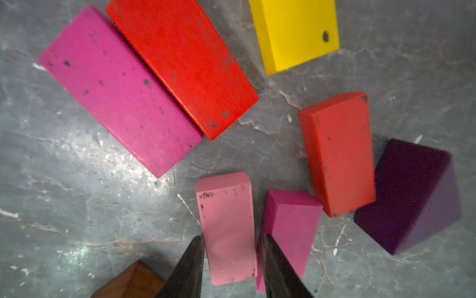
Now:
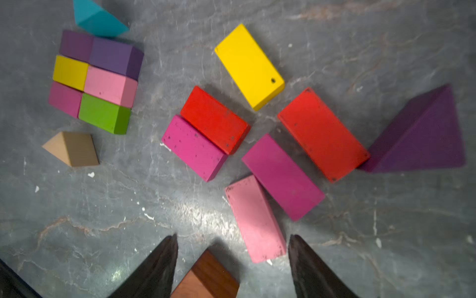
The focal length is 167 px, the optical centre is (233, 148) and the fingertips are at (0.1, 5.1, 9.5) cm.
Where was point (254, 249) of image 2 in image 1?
[220, 271]
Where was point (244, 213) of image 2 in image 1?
[220, 231]
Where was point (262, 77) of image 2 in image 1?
[312, 22]
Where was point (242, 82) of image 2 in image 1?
[276, 14]
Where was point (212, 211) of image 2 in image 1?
[155, 214]
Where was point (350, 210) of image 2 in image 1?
[326, 225]
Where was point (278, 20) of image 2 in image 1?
out of view
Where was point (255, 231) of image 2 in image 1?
[229, 252]
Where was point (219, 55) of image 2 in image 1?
out of view
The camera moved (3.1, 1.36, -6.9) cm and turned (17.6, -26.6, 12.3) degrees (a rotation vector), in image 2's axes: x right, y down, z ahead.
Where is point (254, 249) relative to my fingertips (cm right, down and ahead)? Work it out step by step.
In image 1: (220, 271)
Lens distortion: small
With the camera's turn undone = (220, 271) rotated by (-17.6, 26.6, -12.3) degrees = (365, 398)
Shift in y = 398 - 249 = 149 px
Pixels from centre = 398 - 148 = 250 px
Depth = (focal length * move down - pixels from centre * move ahead) / shift = (167 * 1.36 - 250 * (-6.9)) / 149 = (227.12 - (-1725)) / 149 = 1952.12 / 149 = 13.1 cm
Right of the camera ~ 1.7 cm
Down from the camera ~ 7.4 cm
From the fingertips = (right, down, depth) - fingertips = (1.7, 7.4, 13.1) - (0.1, 5.1, 9.5) = (1.6, 2.3, 3.6) cm
Would the fingertips close on that exact spot? no
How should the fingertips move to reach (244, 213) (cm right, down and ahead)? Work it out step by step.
In image 1: (220, 231)
Lens distortion: small
With the camera's turn undone = (220, 231) rotated by (-17.6, 26.6, -12.3) degrees = (342, 318)
Shift in y = 318 - 213 = 105 px
Pixels from centre = 318 - 148 = 170 px
Depth = (focal length * move down - pixels from centre * move ahead) / shift = (167 * 1.36 - 170 * (-6.9)) / 105 = (227.12 - (-1173)) / 105 = 1400.12 / 105 = 13.3 cm
Right of the camera ~ 0.9 cm
Down from the camera ~ 4.8 cm
From the fingertips = (right, down, depth) - fingertips = (0.9, 4.8, 13.3) - (0.1, 5.1, 9.5) = (0.8, -0.3, 3.8) cm
Would the fingertips close on that exact spot? no
